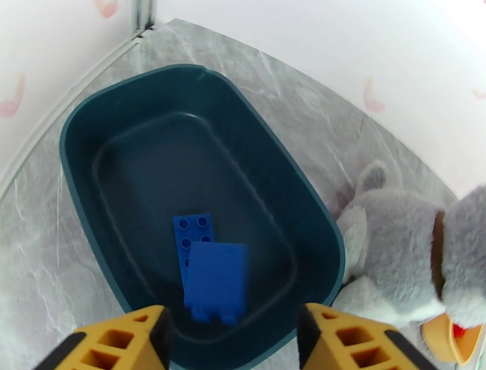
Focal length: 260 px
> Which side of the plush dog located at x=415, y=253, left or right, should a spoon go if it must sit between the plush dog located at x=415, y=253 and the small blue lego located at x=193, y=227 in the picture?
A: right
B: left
B
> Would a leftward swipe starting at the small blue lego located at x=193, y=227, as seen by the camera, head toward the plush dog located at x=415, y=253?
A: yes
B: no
B
